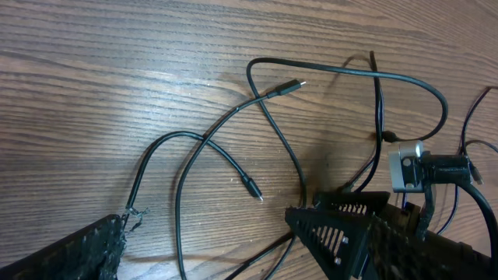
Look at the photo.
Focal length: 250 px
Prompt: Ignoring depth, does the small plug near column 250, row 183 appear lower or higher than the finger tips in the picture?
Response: Higher.

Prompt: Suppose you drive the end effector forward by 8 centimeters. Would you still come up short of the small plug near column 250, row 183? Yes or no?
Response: Yes.

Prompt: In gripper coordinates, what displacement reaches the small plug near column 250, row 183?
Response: 0.1 centimeters to the right, 8.1 centimeters down and 14.1 centimeters forward.

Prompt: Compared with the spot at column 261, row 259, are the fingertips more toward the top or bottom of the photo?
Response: Top.

